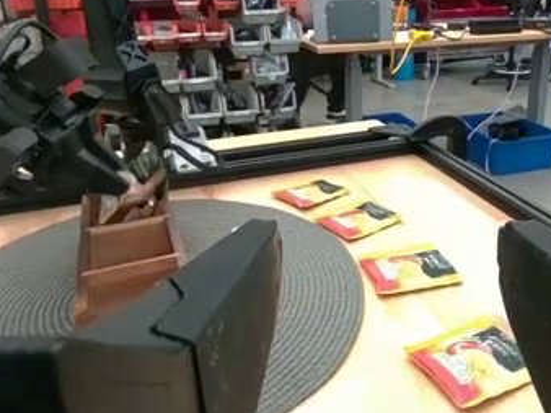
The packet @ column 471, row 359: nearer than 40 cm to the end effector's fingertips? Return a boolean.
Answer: true
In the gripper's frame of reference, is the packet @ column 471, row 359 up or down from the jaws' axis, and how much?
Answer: 21.0 cm down
